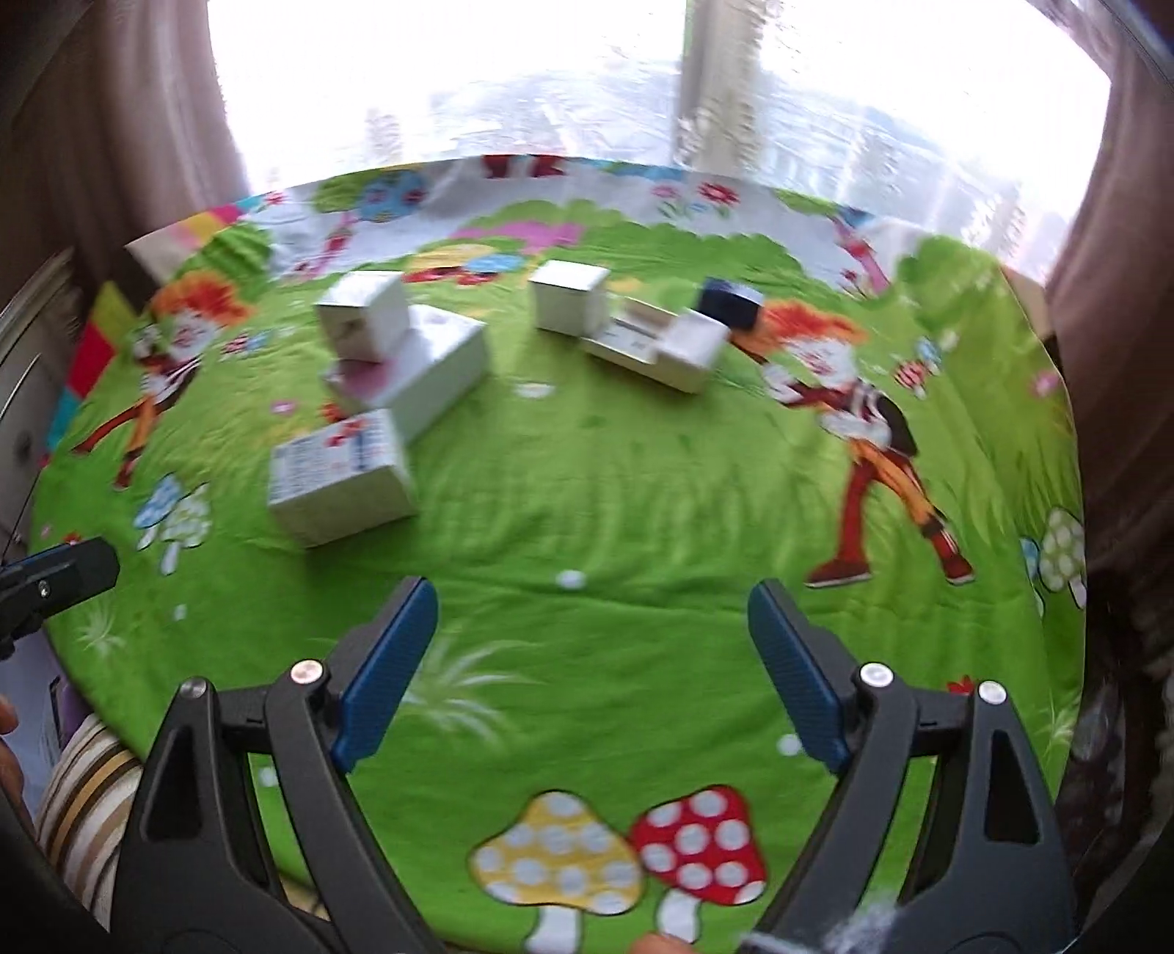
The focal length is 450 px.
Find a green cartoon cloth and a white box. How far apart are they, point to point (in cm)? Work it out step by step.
Green cartoon cloth: at (593, 730), depth ≈ 15.4 cm
White box: at (569, 289), depth ≈ 27.6 cm
Offset across the image ≈ 21.5 cm
Depth offset = 27.6 - 15.4 = 12.2 cm
Distance = sqrt(offset across the image^2 + depth offset^2) = sqrt(21.5^2 + 12.2^2) = 24.7 cm
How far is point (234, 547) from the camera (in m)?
0.194
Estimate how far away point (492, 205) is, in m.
0.447
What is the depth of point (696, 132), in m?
0.430
